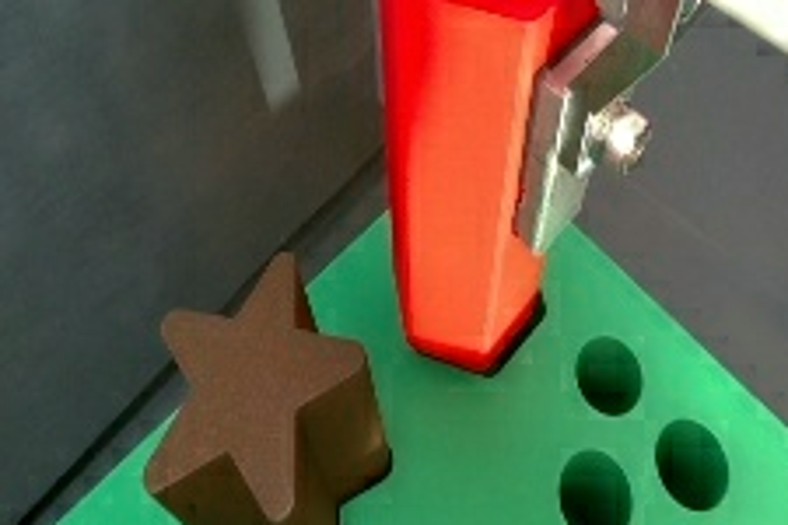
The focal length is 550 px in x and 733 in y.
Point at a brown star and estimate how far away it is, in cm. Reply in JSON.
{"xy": [278, 428], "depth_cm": 12.6}
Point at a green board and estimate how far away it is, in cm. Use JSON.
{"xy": [618, 516], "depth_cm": 17.8}
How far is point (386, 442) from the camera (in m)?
0.17
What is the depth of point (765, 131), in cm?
29.7
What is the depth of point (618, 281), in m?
0.20
